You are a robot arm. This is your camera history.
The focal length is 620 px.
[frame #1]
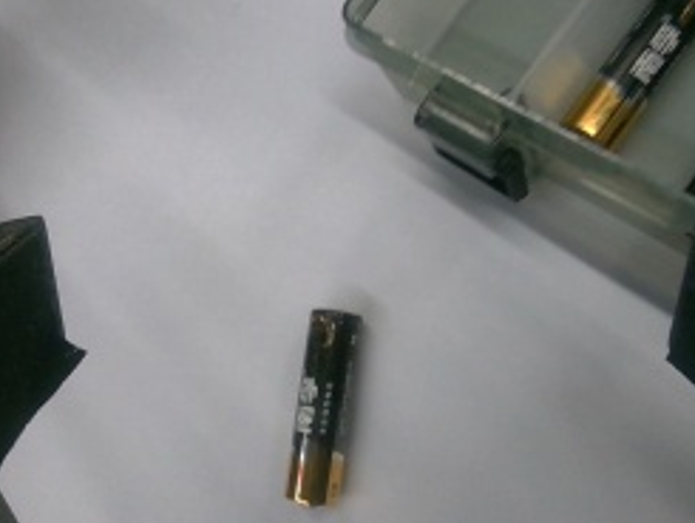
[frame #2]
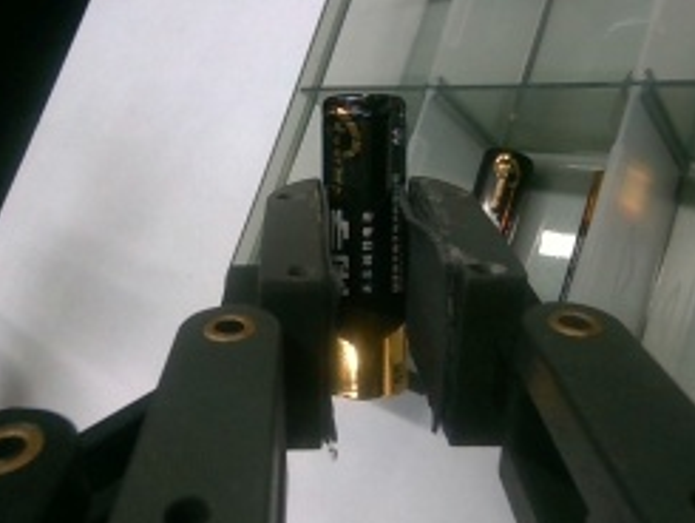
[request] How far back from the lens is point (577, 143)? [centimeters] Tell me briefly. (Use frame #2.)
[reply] Maybe 15.9 cm.
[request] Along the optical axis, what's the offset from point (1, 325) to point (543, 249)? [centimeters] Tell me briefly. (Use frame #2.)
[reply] Close to -18.4 cm.
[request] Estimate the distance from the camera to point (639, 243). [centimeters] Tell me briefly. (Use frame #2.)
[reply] Roughly 13.6 cm.
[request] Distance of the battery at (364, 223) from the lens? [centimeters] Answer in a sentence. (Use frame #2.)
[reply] It's 10.2 cm away.
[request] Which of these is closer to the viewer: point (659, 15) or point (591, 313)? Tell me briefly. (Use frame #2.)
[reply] Point (591, 313), I think.
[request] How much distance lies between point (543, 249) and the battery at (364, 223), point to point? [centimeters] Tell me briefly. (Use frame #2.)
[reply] approx 8.2 cm
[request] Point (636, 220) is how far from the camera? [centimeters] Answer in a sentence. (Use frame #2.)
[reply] I'd say 13.2 cm.
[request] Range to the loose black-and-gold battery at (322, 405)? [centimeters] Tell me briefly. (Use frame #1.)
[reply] About 15.8 cm.
